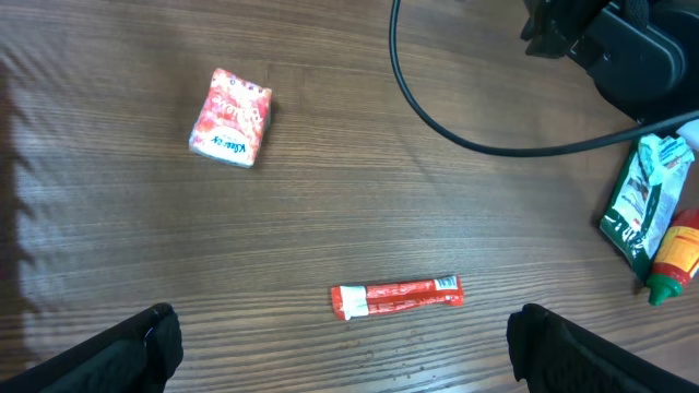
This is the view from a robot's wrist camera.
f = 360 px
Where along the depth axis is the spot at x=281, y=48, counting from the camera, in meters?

Depth: 0.36 meters.

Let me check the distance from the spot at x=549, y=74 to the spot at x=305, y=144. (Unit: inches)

Close to 16 inches.

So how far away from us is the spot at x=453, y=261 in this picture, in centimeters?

Approximately 41 centimeters.

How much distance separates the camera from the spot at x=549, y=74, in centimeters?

The depth is 52 centimeters.

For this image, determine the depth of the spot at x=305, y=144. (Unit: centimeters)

Estimated at 36 centimeters.

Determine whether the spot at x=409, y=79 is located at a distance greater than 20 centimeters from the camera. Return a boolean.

true

